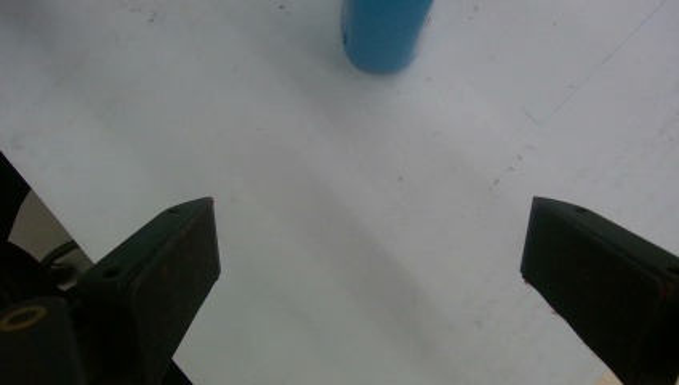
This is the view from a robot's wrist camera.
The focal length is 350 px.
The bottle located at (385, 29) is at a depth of 241 mm.
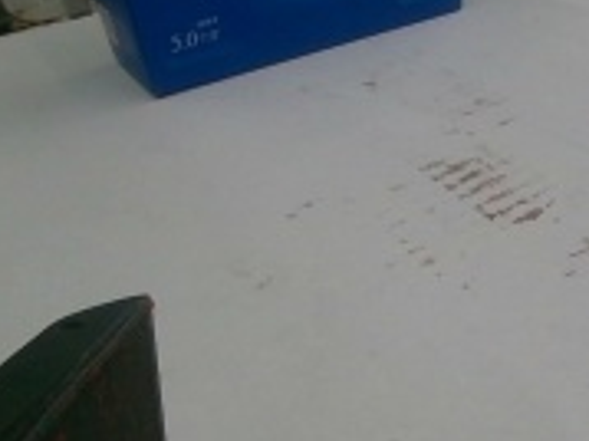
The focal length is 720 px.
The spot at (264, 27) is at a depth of 582 mm.
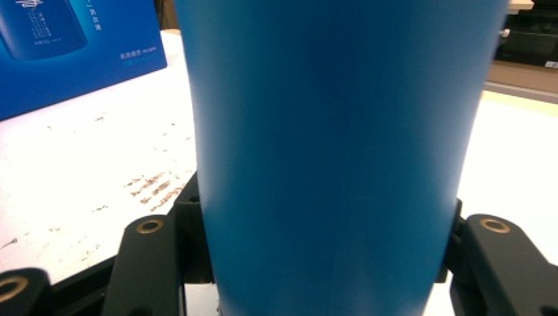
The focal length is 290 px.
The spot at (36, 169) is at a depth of 200 mm.
